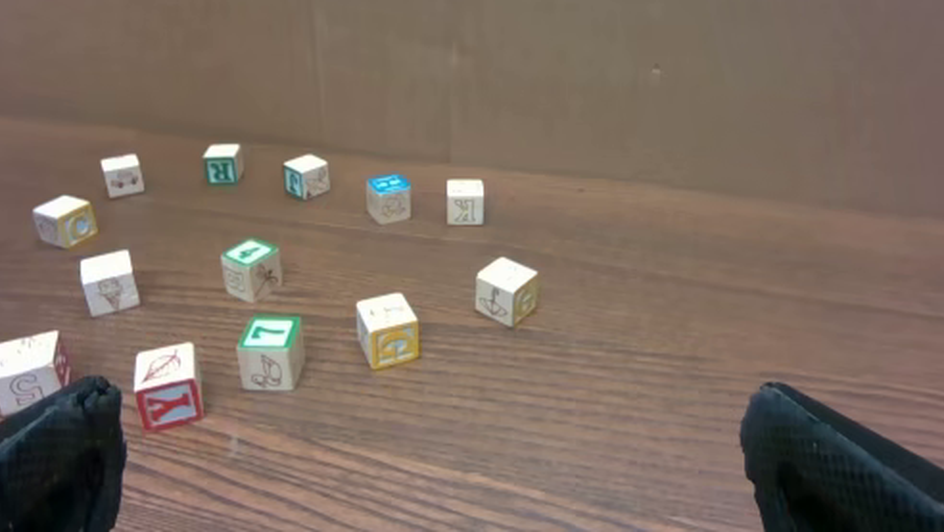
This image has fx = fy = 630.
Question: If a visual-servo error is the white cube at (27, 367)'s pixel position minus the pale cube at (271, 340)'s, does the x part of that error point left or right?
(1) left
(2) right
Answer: 1

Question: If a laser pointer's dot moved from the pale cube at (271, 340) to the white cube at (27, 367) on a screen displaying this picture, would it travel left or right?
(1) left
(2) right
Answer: 1

